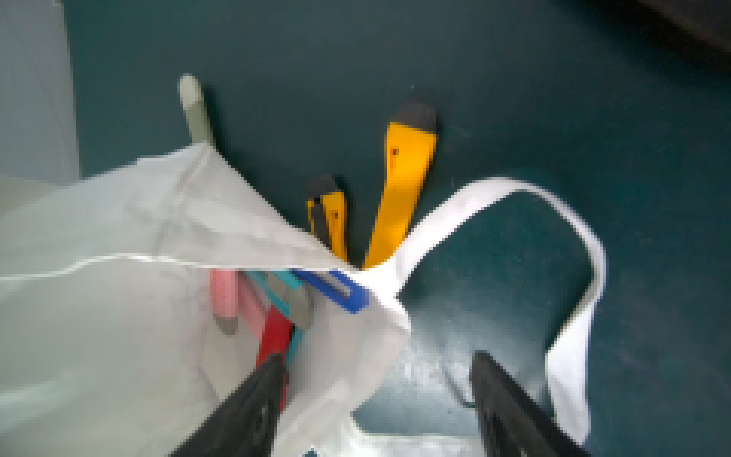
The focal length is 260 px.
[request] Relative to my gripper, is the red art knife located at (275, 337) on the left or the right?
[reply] left
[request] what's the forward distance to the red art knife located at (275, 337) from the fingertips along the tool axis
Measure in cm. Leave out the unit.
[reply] 10.7
